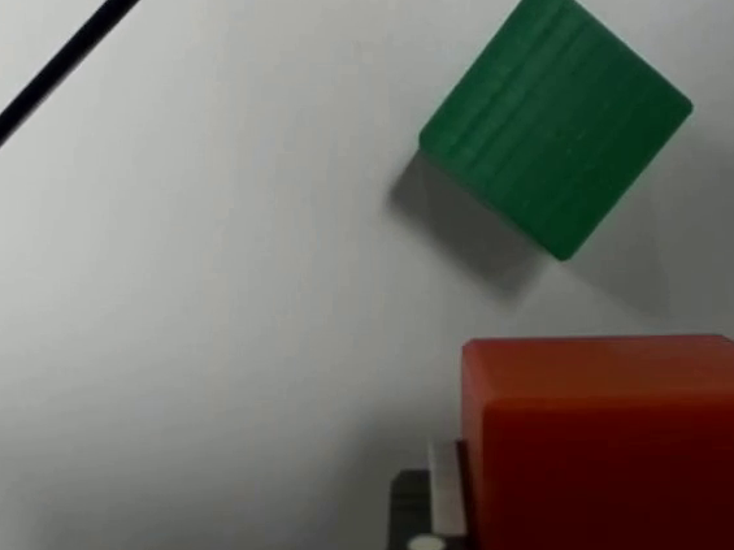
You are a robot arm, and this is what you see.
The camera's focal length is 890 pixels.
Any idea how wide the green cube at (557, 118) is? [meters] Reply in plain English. The span of the green cube at (557, 118) from edge to edge is 0.049 m.
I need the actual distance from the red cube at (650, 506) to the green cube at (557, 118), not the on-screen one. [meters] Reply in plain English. The red cube at (650, 506) and the green cube at (557, 118) are 0.120 m apart.
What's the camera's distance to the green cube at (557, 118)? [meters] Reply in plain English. The depth at the green cube at (557, 118) is 0.218 m.
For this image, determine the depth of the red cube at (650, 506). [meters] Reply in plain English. The distance between the camera and the red cube at (650, 506) comes out to 0.130 m.
